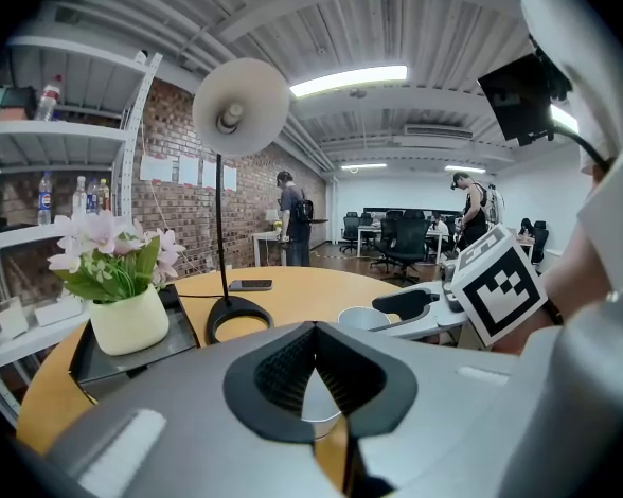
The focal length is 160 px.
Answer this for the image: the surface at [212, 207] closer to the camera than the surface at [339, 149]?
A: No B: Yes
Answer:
B
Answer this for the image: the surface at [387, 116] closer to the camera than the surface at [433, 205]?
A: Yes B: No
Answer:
A
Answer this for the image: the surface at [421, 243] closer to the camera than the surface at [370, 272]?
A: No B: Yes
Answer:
B
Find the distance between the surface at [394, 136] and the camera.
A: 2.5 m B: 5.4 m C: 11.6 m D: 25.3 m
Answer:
A
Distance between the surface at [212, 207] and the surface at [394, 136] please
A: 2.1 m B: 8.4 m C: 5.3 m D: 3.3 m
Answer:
D
